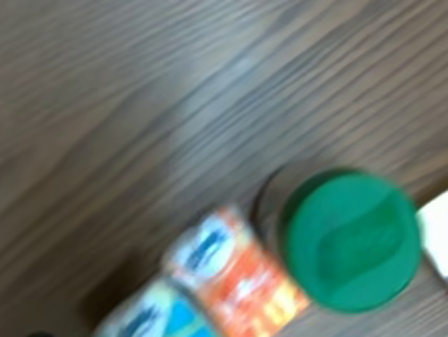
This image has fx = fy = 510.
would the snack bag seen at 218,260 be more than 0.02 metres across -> Yes
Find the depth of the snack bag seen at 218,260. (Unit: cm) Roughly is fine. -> 28 centimetres
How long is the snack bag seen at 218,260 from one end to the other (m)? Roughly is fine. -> 0.08 metres
